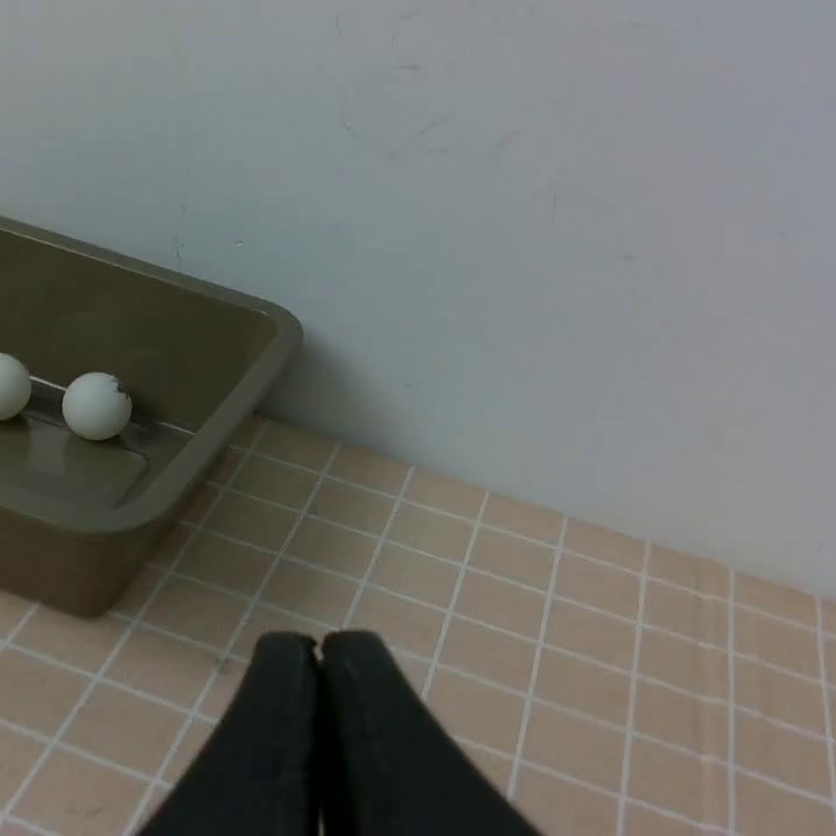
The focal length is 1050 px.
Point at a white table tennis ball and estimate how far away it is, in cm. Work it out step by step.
Pixel: (99, 404)
Edges: (63, 406), (131, 406)
Apparent span = 131 - 63 = 68 px
Real span ≈ 4.0 cm
Depth = focal length * real span / apparent span = 1050 * 4.0 / 68 = 61.8 cm
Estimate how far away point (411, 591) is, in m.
0.562
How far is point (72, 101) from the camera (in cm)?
61.8
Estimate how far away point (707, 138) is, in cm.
50.3
